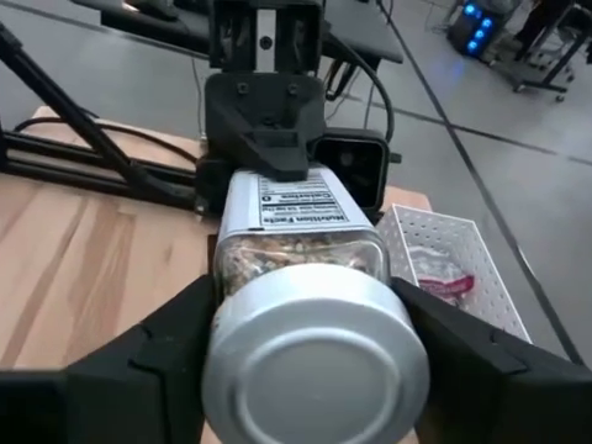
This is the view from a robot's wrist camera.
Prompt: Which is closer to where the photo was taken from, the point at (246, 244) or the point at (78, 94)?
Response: the point at (246, 244)

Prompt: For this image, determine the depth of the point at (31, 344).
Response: 1.4 ft

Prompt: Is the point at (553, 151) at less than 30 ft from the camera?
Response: yes

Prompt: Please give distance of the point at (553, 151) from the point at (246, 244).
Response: 14.1 ft

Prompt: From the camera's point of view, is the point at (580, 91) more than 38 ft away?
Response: no

